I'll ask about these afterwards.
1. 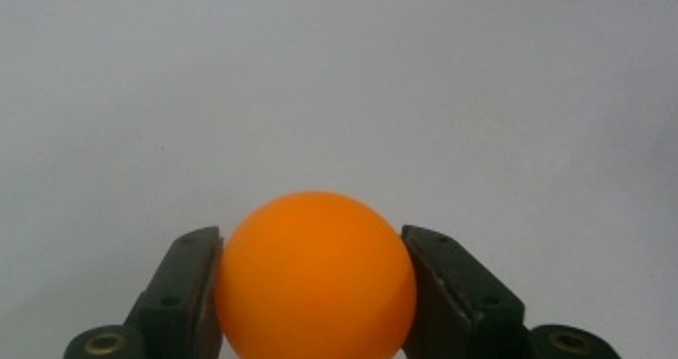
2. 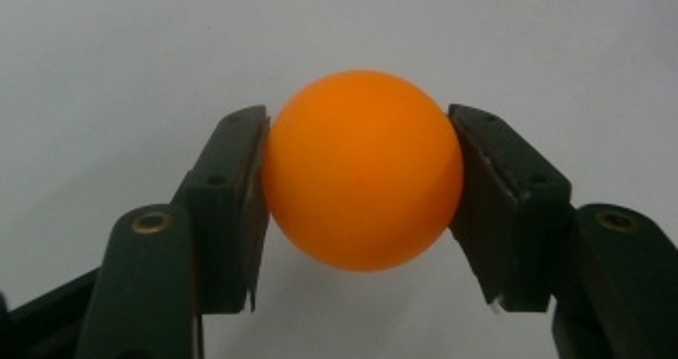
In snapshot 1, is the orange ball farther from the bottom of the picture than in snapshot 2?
no
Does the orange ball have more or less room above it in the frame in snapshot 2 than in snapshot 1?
less
